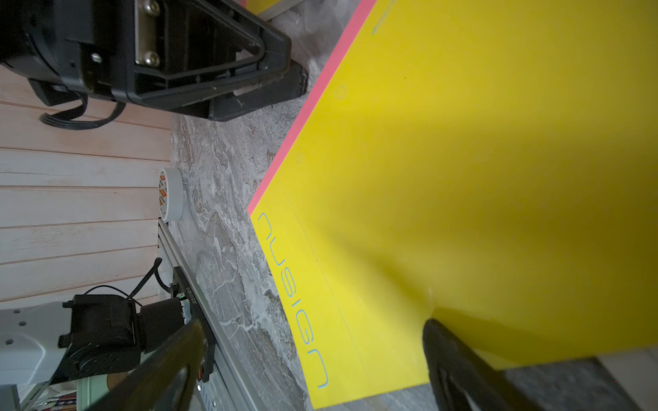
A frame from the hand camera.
Query: which way to nudge the arm for the yellow cover at x=455, y=196, left or right
Result: right
Query: What's the z-distance of the yellow cover at x=455, y=196 from the camera? Give it in cm.
Result: 9.2
Query: The yellow cover at x=455, y=196: does the gripper go up or down in its camera picture to point straight at it?
Result: up
Query: distance gripper fingertips→the tape roll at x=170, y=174? Give it in cm.
Result: 42.1
